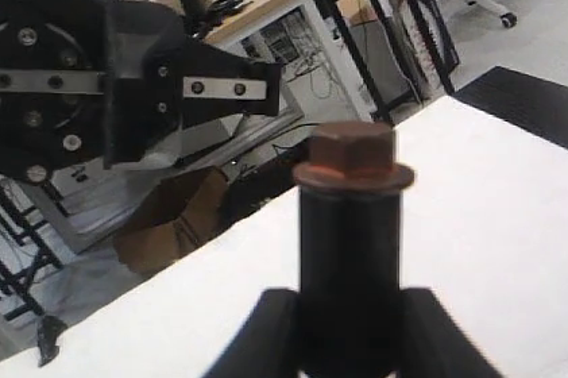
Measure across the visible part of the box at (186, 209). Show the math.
Physical size ≈ 41.9 cm
Edges: (129, 267), (221, 175)
Size in pixels = sqrt((221 - 129)^2 + (267 - 175)^2) = 130 px
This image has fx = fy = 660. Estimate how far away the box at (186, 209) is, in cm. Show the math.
Depth = focal length * physical size / size in pixels = 660 * 41.9 / 130 = 212.7 cm
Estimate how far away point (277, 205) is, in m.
0.735
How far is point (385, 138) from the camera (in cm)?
10.4
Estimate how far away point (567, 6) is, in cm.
270.9
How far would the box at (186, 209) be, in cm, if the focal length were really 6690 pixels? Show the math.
Depth = focal length * physical size / size in pixels = 6690 * 41.9 / 130 = 2156.2 cm
